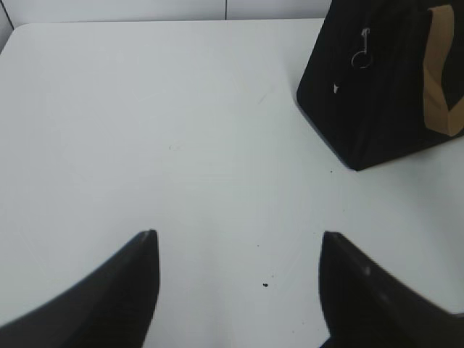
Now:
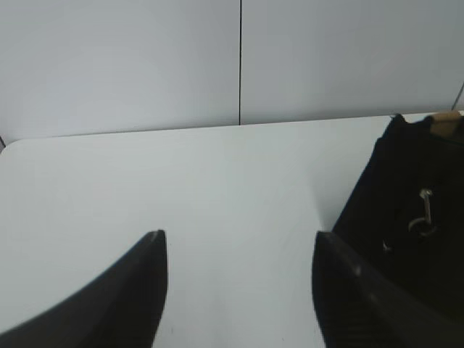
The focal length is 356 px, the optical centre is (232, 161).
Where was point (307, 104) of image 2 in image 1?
[286, 2]
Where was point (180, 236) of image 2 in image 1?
[175, 94]
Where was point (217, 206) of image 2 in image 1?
[206, 76]
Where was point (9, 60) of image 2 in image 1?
out of view
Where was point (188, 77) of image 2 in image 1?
out of view
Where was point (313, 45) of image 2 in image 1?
out of view
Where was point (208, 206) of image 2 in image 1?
[198, 75]
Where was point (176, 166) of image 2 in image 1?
[170, 48]
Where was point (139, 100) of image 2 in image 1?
out of view
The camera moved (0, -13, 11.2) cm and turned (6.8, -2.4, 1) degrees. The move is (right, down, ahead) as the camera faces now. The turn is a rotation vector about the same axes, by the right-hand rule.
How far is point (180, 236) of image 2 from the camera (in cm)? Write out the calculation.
Match in image 1: (175, 94)
Lens distortion: small
With the camera's turn undone = (175, 94) rotated by (-6.8, 2.4, -1) degrees = (190, 138)
Parallax in y = 138 - 236 = -98 px
Pixels from centre = 138 - 161 = -23 px
Depth = (focal length · move down - pixels from centre · move ahead) / parallax = (356 · (-13) - (-23) · 11.2) / (-98) = (-4628 - (-257.6)) / (-98) = -4370.4 / (-98) = 44.6 cm
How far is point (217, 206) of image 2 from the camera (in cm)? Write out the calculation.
Match in image 1: (206, 76)
Lens distortion: small
With the camera's turn undone = (206, 76) rotated by (-6.8, 2.4, -1) degrees = (220, 120)
Parallax in y = 120 - 206 = -86 px
Pixels from centre = 120 - 161 = -41 px
Depth = (focal length · move down - pixels from centre · move ahead) / parallax = (356 · (-13) - (-41) · 11.2) / (-86) = (-4628 - (-459.2)) / (-86) = -4168.8 / (-86) = 48.5 cm
